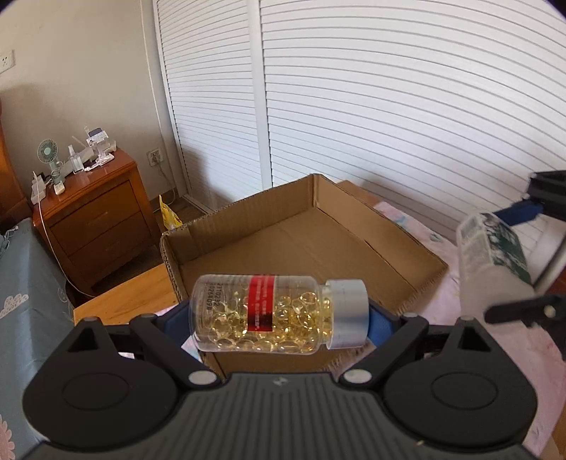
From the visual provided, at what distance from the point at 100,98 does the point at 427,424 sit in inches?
56.14

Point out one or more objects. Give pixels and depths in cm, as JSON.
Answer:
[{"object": "pill bottle", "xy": [269, 313], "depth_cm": 12.2}, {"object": "open box", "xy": [311, 248], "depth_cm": 36.5}, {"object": "nightstand", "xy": [96, 212], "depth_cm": 82.1}]

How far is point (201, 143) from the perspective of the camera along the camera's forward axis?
112.2 centimetres

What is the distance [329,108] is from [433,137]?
24.8 cm

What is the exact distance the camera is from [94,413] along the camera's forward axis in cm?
3.8

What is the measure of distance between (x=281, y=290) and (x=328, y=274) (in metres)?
0.207

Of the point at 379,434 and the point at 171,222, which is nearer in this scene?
the point at 379,434

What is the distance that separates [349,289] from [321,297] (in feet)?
0.050

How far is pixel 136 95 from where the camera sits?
41.11 inches

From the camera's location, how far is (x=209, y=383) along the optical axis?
5.7 centimetres

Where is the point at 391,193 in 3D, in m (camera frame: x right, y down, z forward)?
(0.253, -0.100, 0.557)

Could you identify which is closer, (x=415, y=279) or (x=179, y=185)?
(x=415, y=279)

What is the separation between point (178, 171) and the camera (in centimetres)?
141.7

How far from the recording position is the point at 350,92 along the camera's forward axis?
0.489 meters

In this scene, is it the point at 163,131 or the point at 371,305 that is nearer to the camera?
the point at 371,305

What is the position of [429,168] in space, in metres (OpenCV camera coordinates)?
(0.300, -0.139, 0.456)

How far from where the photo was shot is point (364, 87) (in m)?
0.460

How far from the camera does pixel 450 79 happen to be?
0.325m
